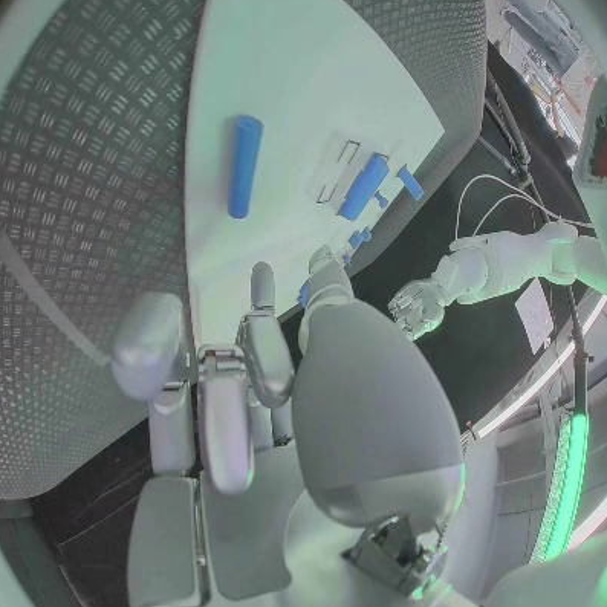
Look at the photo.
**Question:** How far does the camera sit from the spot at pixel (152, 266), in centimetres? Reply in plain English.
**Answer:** The range from the camera to the spot at pixel (152, 266) is 12.1 centimetres.

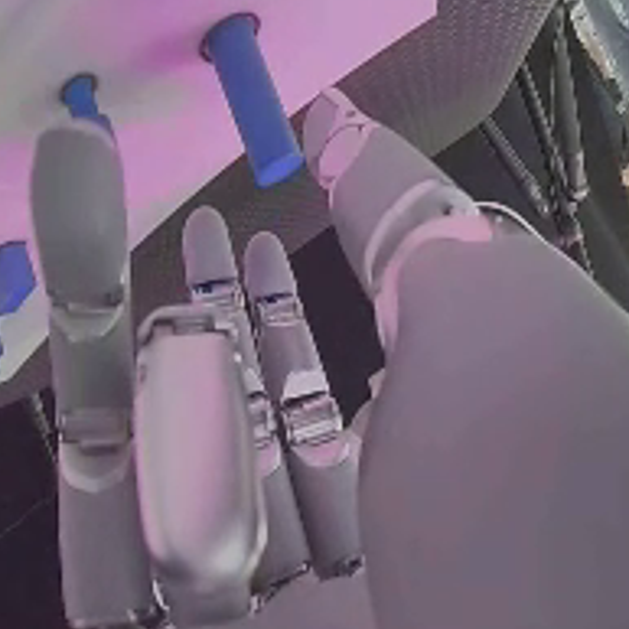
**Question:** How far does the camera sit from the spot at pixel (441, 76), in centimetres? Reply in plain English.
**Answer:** The range from the camera to the spot at pixel (441, 76) is 32.1 centimetres.

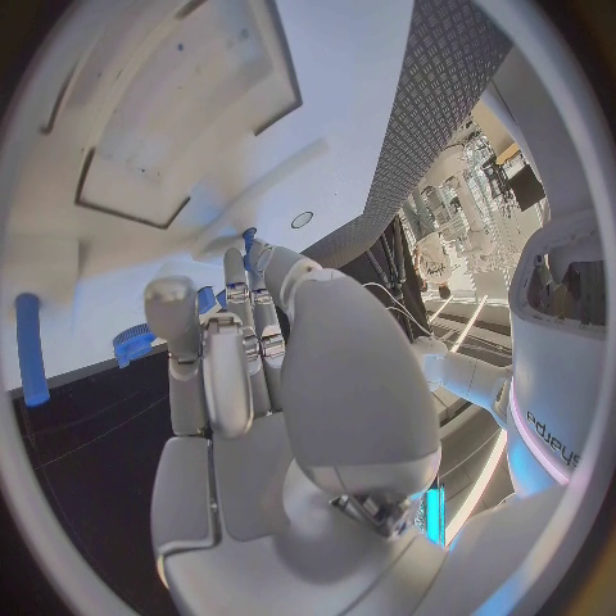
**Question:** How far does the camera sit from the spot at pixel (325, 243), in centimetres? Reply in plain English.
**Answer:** The range from the camera to the spot at pixel (325, 243) is 28.1 centimetres.

